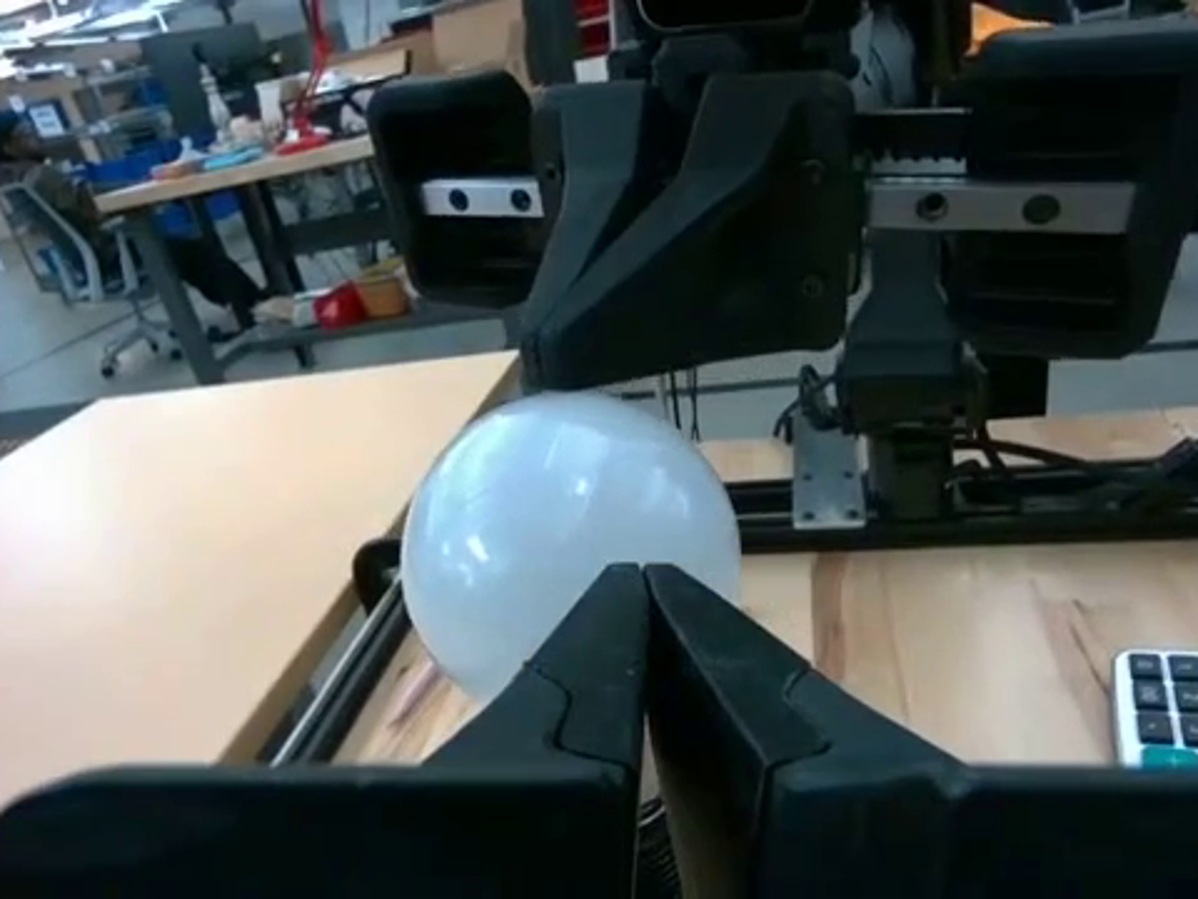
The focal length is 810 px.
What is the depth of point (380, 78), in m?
2.143
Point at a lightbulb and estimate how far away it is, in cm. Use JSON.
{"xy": [570, 488], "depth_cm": 12.9}
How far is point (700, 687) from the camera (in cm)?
7.4
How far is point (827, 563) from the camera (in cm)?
54.6
